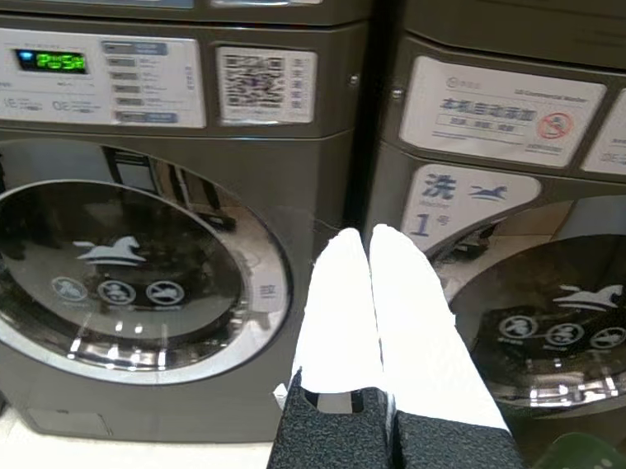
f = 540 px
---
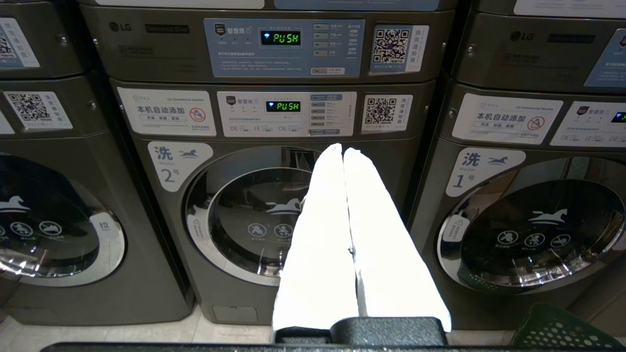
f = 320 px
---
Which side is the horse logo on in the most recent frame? left
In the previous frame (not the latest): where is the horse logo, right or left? left
